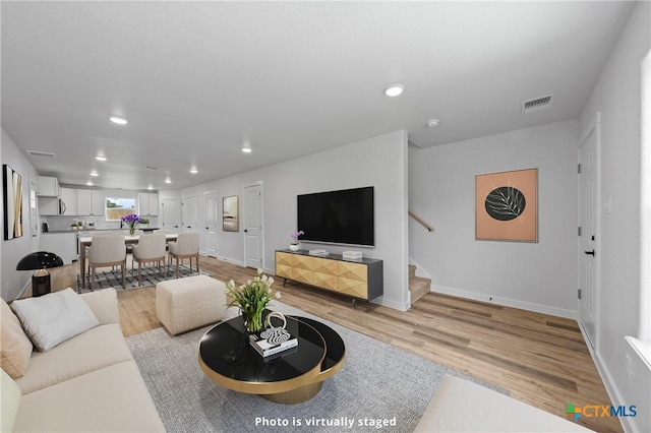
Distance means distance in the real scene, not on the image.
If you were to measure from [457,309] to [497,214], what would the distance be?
146 centimetres

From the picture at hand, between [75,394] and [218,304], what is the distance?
1737 mm

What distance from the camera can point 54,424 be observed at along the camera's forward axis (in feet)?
3.45

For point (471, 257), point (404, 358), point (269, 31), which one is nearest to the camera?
point (269, 31)

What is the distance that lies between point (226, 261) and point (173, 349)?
194 inches

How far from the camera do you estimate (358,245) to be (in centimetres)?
390

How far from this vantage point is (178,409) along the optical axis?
1.67 meters

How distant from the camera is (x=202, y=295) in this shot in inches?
112

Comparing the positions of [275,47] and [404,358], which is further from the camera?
[404,358]

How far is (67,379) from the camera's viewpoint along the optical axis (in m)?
1.39

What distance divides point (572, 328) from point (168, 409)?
3936 millimetres

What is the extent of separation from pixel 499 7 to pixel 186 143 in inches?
155

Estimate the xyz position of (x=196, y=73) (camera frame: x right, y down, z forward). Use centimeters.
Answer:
(-101, -112, 201)

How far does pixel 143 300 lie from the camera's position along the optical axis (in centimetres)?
384

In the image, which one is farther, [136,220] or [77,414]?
[136,220]

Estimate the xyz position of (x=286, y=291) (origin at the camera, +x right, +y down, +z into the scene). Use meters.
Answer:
(-0.66, 1.26, 4.29)

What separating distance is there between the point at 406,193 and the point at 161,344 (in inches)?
130

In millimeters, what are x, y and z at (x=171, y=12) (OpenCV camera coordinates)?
(-846, -1120, 1404)

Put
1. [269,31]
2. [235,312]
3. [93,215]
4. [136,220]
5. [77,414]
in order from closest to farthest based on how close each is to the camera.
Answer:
[77,414] → [269,31] → [235,312] → [136,220] → [93,215]

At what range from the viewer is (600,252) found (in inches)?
81.5

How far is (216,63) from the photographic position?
1.88 metres

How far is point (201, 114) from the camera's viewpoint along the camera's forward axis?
2801 mm

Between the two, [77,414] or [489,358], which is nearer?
[77,414]
